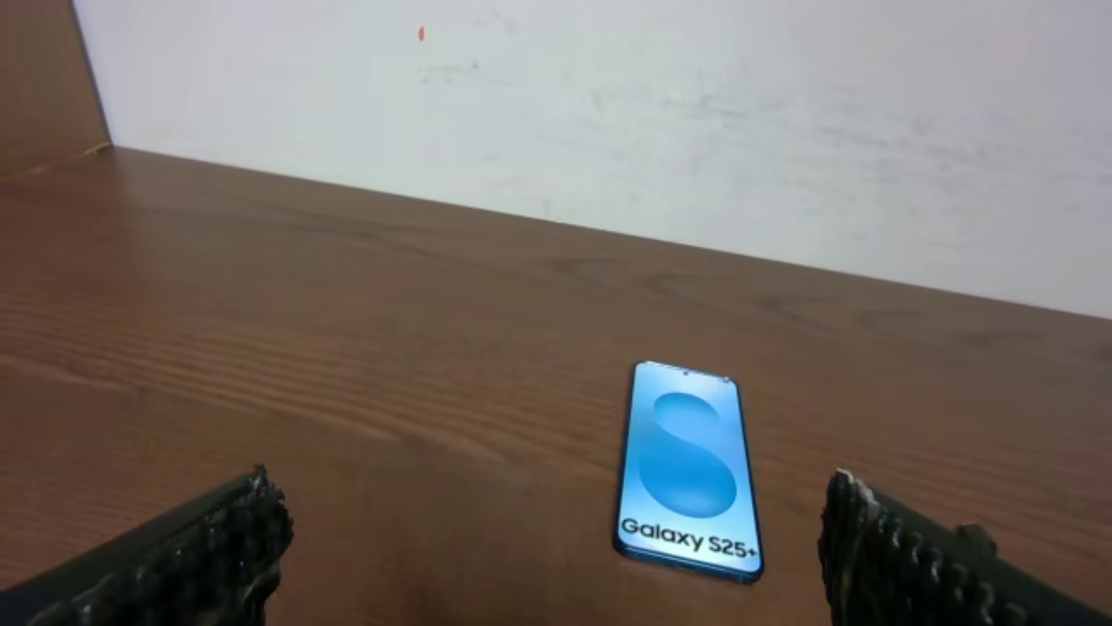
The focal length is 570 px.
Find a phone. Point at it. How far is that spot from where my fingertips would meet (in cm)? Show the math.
Where the fingertips would meet: at (555, 513), depth: about 9.5 cm
Phone: at (685, 520), depth: about 29.5 cm
Forward = object depth - fingertip depth = 29.5 - 9.5 = 20.0 cm
Right of the fingertips: about 6.6 cm
Down from the fingertips: about 7.5 cm
Total distance = sqrt(forward^2 + right^2 + down^2) = sqrt(20.0^2 + 6.6^2 + 7.5^2) = 22.4 cm
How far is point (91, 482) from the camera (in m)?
0.270
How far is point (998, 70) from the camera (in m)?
0.501
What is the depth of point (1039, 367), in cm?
49.6
